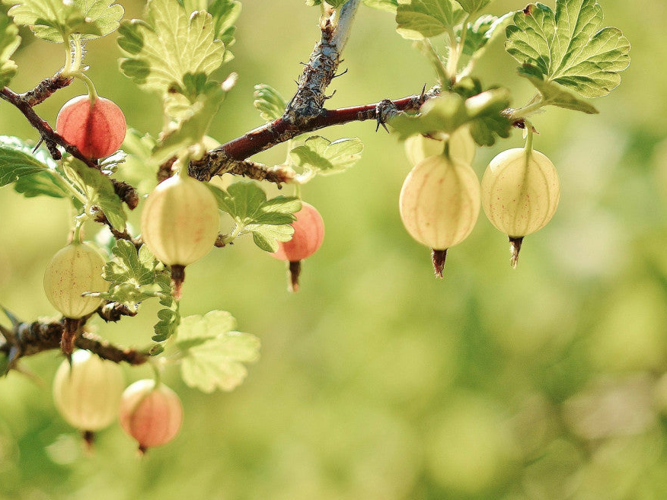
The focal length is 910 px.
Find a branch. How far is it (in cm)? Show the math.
Position in the image: (288, 132)
Edge pixels: (189, 173), (435, 90)
Size in the image = √((435 - 189)² + (173 - 90)²) = 260 px
Actual size ≈ 5.2 cm
Depth = focal length · actual size / size in the image = 910 · 5.2 / 260 = 18.2 cm
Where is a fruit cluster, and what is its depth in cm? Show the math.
Position in the image: (462, 193)
Edge pixels: (400, 195), (559, 192)
Size in the image = √((559 - 400)² + (195 - 192)²) = 159 px
Actual size ≈ 3.2 cm
Depth = focal length · actual size / size in the image = 910 · 3.2 / 159 = 18.3 cm
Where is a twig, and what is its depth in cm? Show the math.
Position in the image: (65, 144)
Edge pixels: (1, 90), (138, 202)
Size in the image = √((138 - 1)² + (202 - 90)²) = 177 px
Actual size ≈ 3.5 cm
Depth = focal length · actual size / size in the image = 910 · 3.5 / 177 = 18.0 cm
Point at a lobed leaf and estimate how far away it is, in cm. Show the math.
Position in the image: (568, 47)
Edge pixels: (512, 23), (620, 71)
Size in the image = √((620 - 512)² + (71 - 23)²) = 118 px
Actual size ≈ 2.4 cm
Depth = focal length · actual size / size in the image = 910 · 2.4 / 118 = 18.5 cm
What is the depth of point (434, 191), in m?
0.173
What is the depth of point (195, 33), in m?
0.168
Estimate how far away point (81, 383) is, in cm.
23.4
